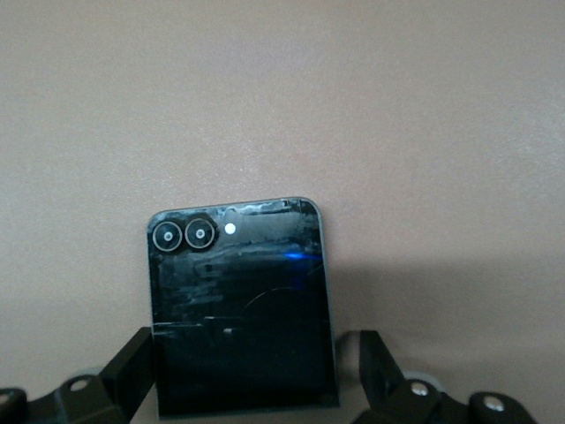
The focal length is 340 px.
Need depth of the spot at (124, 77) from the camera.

Around 0.159 metres.

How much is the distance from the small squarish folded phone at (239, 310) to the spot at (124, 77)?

Around 0.120 metres.

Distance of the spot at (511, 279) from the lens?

Around 0.143 metres.

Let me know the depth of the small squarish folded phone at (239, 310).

Around 0.133 metres.

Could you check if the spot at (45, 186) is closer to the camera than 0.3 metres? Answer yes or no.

Yes.

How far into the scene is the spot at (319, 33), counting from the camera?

Around 0.155 metres.

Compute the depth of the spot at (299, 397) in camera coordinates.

Around 0.130 metres.

